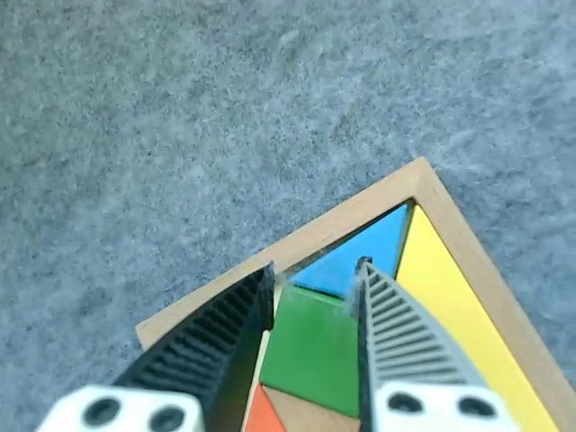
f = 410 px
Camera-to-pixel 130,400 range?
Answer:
Approximately 74 mm.
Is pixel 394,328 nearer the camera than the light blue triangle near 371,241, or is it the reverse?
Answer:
Pixel 394,328.
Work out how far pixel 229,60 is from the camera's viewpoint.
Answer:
Approximately 155 mm.
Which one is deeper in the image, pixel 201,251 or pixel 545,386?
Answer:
Pixel 201,251.
